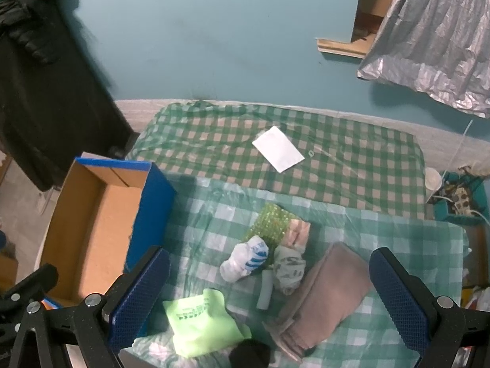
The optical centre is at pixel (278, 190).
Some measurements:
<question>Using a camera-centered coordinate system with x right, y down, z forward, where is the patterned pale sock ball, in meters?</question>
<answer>(0.031, 0.132, 0.353)</answer>
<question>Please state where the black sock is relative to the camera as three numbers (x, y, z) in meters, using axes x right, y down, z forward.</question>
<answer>(-0.030, 0.262, 0.294)</answer>
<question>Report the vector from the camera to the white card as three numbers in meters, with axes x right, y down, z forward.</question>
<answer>(0.032, -0.118, 0.899)</answer>
